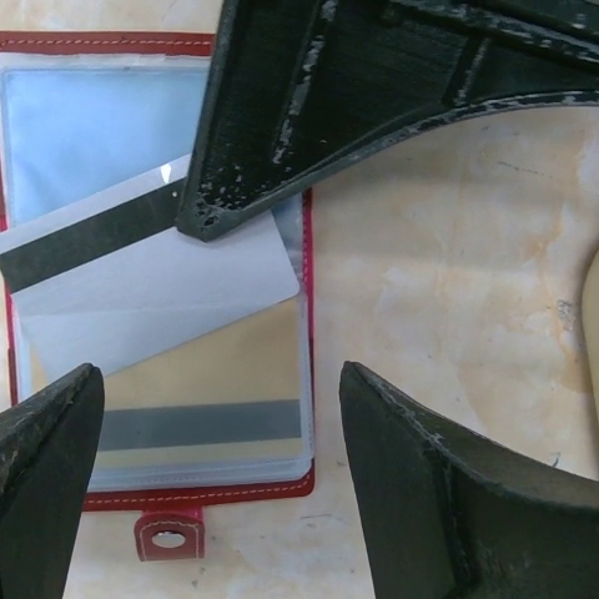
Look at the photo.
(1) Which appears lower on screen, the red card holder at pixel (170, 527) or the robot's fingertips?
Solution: the red card holder at pixel (170, 527)
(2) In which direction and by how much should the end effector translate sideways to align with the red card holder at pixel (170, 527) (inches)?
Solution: left: 0.6
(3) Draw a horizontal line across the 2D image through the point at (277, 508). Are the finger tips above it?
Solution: yes
